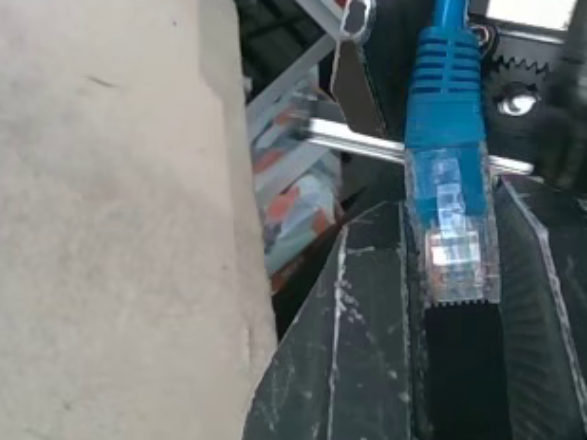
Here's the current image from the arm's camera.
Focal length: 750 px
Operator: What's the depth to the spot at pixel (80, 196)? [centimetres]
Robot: Looks like 31.1 cm.
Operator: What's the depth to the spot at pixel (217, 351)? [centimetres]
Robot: Looks like 30.8 cm.
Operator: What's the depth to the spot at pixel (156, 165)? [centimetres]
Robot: Looks like 37.1 cm.
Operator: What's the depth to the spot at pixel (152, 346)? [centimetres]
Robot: Looks like 28.3 cm.
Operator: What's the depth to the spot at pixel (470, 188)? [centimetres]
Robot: Looks like 9.9 cm.
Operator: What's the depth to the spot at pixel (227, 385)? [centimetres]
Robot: Looks like 29.9 cm.
